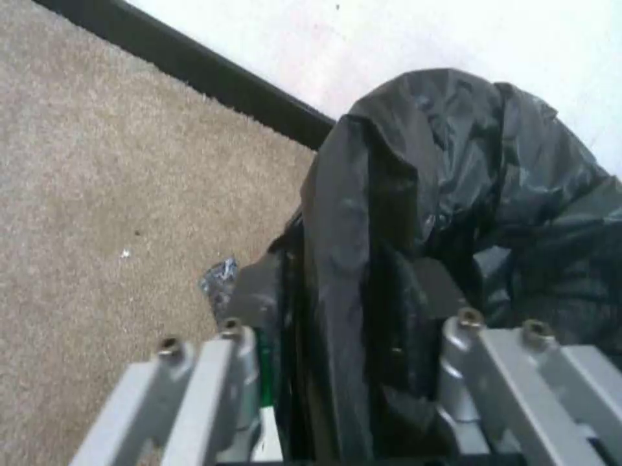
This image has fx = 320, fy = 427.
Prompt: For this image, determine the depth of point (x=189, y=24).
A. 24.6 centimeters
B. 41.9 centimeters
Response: B

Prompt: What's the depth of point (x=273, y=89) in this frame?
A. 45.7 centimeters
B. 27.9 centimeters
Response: A

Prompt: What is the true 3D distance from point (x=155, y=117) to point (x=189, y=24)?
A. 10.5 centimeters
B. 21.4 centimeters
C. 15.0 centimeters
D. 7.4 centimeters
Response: A

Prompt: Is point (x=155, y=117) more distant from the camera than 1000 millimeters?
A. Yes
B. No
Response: B

